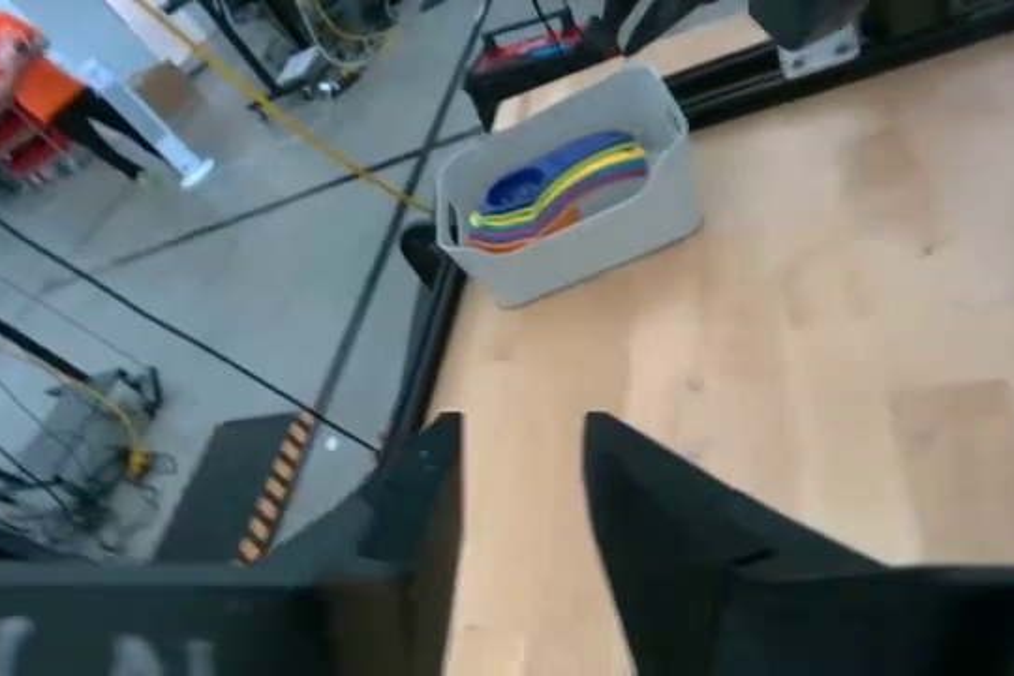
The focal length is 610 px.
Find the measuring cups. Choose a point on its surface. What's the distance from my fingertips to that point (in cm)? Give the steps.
Where the fingertips would meet: at (525, 450), depth: about 11.0 cm
Measuring cups: at (558, 186), depth: about 45.8 cm
Forward = object depth - fingertip depth = 45.8 - 11.0 = 34.8 cm
Right of the fingertips: about 5.8 cm
Down from the fingertips: about -13.7 cm
Total distance = sqrt(forward^2 + right^2 + down^2) = sqrt(34.8^2 + 5.8^2 + (-13.7)^2) = 37.8 cm
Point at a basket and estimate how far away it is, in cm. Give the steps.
Pixel: (568, 233)
Edge pixels: (445, 255), (688, 135)
Apparent size = sqrt((688 - 445)^2 + (255 - 135)^2) = 271 px
Actual size: about 18.9 cm
Distance from the camera = focal length * actual size / apparent size = 610 * 18.9 / 271 = 42.5 cm
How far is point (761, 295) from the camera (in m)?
0.39
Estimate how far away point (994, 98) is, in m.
0.39
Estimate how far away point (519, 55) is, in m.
1.82
